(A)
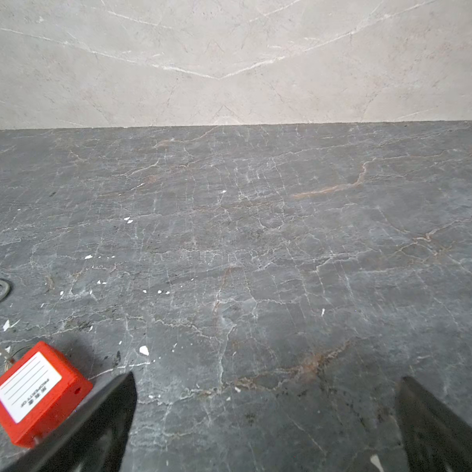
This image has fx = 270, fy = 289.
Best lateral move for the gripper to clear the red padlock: right.
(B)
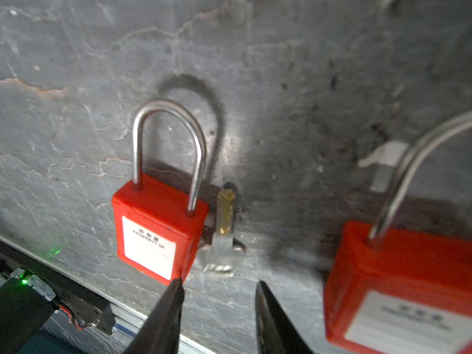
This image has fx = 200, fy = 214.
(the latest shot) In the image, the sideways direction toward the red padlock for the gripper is left.
